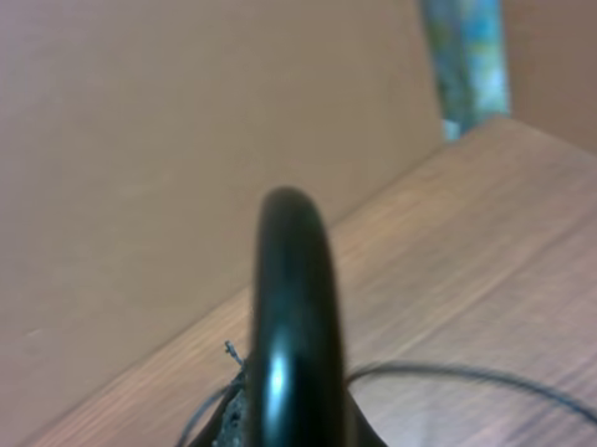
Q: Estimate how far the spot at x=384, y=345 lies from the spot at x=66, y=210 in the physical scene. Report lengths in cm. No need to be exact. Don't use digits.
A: Thirty centimetres
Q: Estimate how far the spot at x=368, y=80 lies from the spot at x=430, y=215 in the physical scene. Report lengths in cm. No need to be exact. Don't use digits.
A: Fifteen centimetres
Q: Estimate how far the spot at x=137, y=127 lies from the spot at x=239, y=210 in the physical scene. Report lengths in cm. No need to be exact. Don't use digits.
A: Thirteen centimetres
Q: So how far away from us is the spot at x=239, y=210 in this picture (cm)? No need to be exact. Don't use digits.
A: Forty-one centimetres
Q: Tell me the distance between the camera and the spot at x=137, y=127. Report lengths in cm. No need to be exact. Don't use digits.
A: Thirty-three centimetres
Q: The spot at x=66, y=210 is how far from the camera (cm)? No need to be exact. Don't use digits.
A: Thirty-four centimetres
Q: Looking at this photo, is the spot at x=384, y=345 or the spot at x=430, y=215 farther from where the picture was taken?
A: The spot at x=430, y=215
